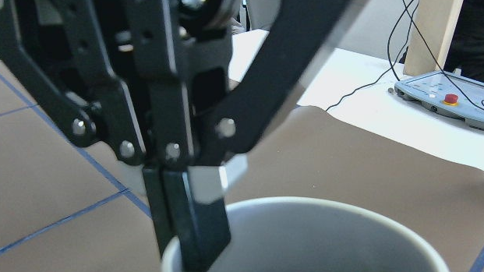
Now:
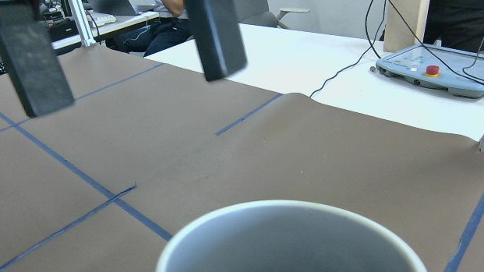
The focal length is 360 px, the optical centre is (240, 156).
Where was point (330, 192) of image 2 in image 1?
hidden
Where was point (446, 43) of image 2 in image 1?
[465, 72]
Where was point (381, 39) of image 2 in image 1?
[401, 61]
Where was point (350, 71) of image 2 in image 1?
[368, 90]
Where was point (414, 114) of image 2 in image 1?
[428, 140]
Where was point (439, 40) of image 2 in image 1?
[458, 69]
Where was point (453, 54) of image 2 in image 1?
[472, 85]
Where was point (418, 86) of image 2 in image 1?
[434, 113]
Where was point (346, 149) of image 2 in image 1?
[360, 168]
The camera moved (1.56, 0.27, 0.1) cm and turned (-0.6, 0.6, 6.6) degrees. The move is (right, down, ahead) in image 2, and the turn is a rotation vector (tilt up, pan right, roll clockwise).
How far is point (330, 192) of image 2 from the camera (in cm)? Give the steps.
Same point in image 1: hidden, so can't triangulate
Depth by eye ≈ 47.9 cm
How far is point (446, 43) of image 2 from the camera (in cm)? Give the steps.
Same point in image 1: (465, 72)
Lens distortion: small
With the camera's turn undone = (465, 72) rotated by (0.6, -0.6, -6.6) degrees = (449, 44)
Shift in x = 449 - 446 = 3 px, too small to triangulate
Depth by eye ≈ 130.8 cm
